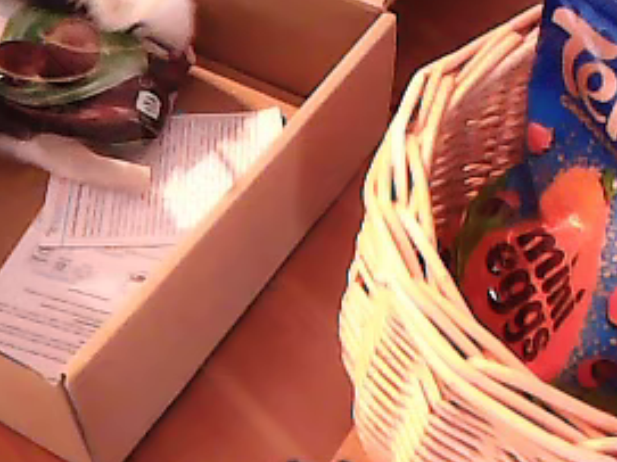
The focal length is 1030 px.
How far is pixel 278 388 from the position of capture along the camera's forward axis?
15.02 inches

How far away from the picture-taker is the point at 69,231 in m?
0.431

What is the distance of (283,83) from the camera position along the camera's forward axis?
47.7 centimetres

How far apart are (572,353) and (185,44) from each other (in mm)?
244

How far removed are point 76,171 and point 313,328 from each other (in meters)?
0.127

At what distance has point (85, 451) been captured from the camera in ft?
1.105

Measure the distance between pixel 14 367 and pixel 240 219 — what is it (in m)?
0.092

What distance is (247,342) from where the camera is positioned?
0.395 meters

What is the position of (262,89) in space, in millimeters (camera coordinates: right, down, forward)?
(-21, -65, 479)

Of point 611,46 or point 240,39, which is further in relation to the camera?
point 240,39

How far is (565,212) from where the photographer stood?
295 mm

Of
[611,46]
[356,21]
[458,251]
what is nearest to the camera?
[611,46]

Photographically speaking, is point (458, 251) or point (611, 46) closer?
point (611, 46)

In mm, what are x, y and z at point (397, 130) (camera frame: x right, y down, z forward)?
(26, -29, 298)

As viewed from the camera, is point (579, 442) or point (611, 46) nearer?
point (579, 442)

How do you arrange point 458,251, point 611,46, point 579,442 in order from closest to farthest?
1. point 579,442
2. point 611,46
3. point 458,251

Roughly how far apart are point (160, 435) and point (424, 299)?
0.486 ft

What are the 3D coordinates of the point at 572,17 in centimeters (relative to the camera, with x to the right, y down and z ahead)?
(7.1, -5.7, 28.0)

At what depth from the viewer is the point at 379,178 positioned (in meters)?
0.293

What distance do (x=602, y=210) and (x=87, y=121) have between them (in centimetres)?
23.4

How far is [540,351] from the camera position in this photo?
296 millimetres

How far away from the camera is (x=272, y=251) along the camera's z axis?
0.398 metres

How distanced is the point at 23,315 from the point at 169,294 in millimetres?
99
